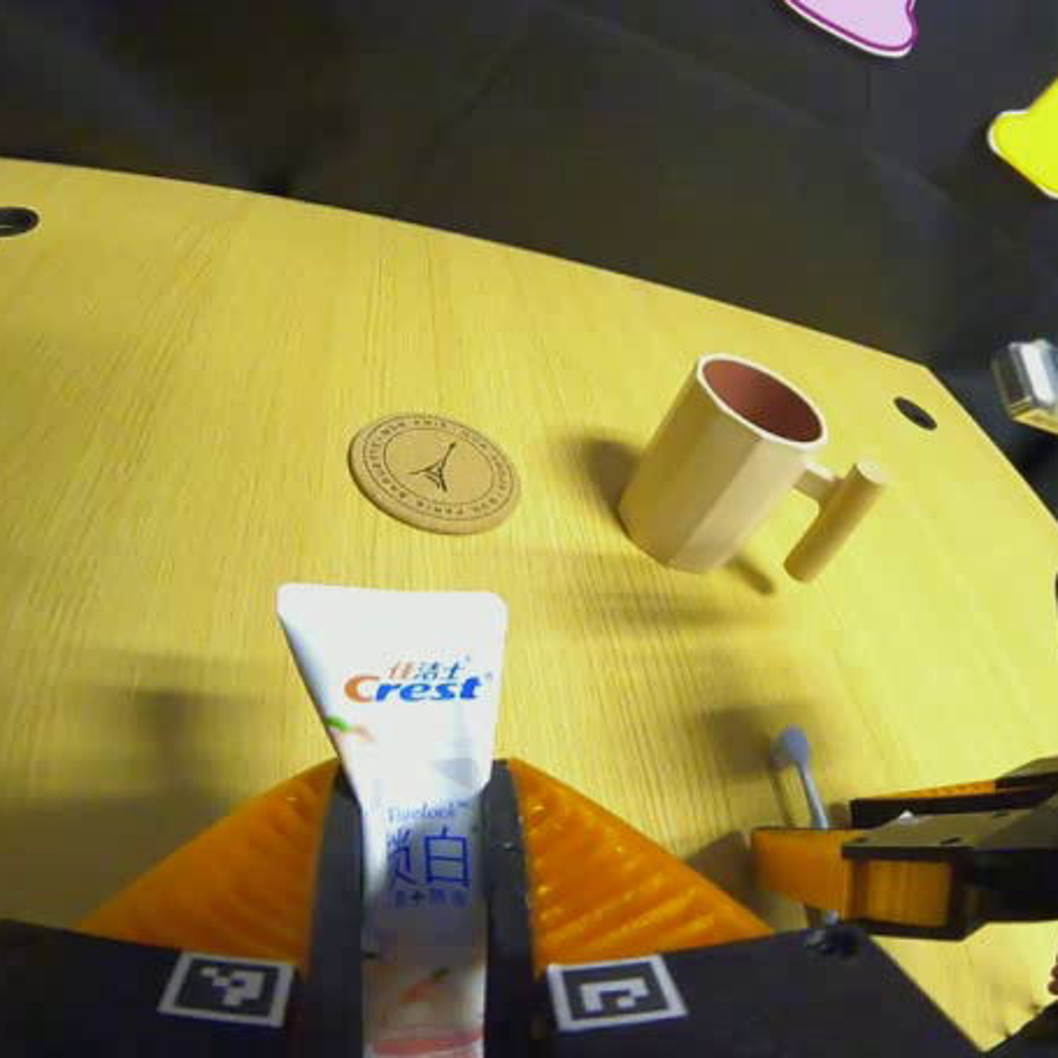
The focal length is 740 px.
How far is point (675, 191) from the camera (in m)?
0.579
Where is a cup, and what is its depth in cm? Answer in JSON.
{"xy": [740, 440], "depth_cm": 33.2}
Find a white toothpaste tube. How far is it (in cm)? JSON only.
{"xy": [398, 654], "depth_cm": 12.1}
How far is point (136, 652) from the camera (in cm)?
26.1
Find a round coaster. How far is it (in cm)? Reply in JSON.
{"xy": [429, 468], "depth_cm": 39.4}
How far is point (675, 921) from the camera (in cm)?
7.6
